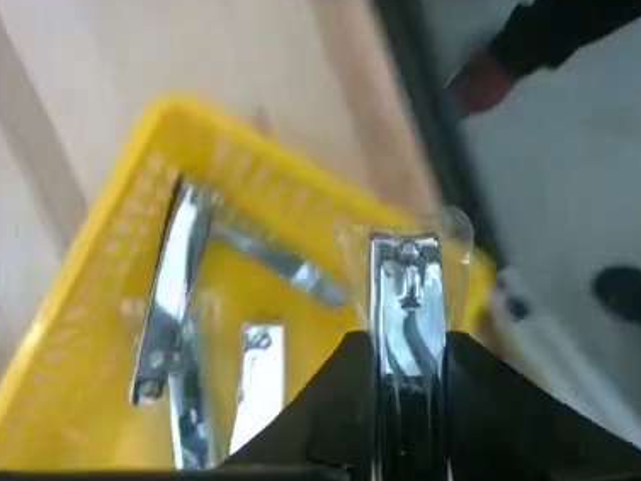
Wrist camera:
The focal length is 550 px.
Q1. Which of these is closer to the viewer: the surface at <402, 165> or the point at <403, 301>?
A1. point at <403, 301>

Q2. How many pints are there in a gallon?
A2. 8 pints

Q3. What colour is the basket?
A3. Bright yellow

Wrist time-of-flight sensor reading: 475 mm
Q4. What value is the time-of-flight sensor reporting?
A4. 475 mm

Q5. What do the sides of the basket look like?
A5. They are perforated with rows of small holes.

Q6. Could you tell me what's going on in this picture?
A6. A dark gripper holds a shiny metal nail clipper in clear plastic above a yellow basket with more metal clippers in it, on a light wooden surface.

